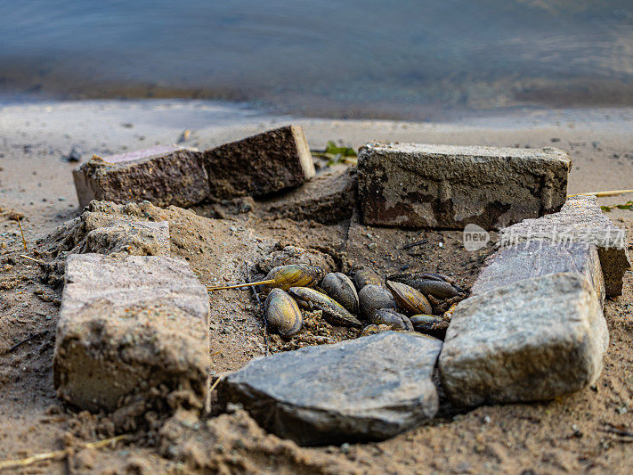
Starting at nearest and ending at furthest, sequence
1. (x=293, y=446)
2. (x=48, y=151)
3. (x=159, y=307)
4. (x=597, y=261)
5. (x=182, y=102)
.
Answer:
(x=293, y=446) → (x=159, y=307) → (x=597, y=261) → (x=48, y=151) → (x=182, y=102)

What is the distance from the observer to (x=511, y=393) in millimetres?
2178

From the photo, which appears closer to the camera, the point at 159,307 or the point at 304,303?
the point at 159,307

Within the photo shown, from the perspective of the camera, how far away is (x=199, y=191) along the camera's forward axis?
4129mm

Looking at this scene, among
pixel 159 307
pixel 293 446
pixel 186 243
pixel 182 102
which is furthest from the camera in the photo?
pixel 182 102

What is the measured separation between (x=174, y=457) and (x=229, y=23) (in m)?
10.8

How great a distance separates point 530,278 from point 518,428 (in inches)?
26.7

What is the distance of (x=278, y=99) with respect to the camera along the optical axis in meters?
8.76

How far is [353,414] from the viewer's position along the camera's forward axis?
201 centimetres

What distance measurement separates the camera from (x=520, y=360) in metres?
2.12

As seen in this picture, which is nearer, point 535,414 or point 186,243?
point 535,414

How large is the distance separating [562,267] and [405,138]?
357cm

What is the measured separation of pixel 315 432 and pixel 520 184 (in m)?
2.27

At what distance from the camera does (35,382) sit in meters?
2.39

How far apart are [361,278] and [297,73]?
6.97m

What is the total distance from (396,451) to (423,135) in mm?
4597

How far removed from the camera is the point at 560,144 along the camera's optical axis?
5.82 meters

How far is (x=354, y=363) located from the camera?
228 centimetres

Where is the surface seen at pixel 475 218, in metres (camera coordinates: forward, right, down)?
(3.79, 0.99, -0.12)

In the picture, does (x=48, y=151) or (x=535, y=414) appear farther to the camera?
(x=48, y=151)

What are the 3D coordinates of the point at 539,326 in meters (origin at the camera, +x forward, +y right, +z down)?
(2.15, 0.78, 0.31)

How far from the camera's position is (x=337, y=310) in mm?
3032

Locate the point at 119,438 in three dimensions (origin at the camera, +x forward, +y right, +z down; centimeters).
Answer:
(199, -65, 66)
